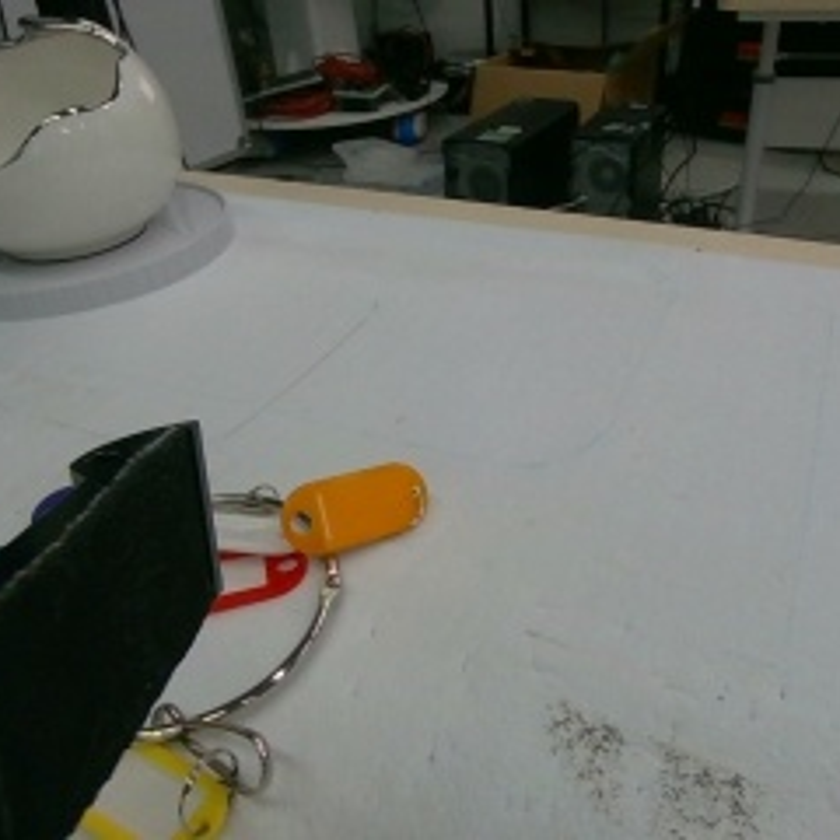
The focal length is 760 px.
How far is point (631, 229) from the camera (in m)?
0.451
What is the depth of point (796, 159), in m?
2.387
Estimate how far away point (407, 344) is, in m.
0.336
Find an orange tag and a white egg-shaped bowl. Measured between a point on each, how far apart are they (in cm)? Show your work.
Orange tag: at (351, 509), depth ≈ 22.7 cm
White egg-shaped bowl: at (36, 155), depth ≈ 34.6 cm
Difference across the image ≈ 22.3 cm
Depth difference = 34.6 − 22.7 = 11.9 cm
Distance = √(difference across the image² + depth difference²) = √(22.3² + 11.9²) = 25.3 cm
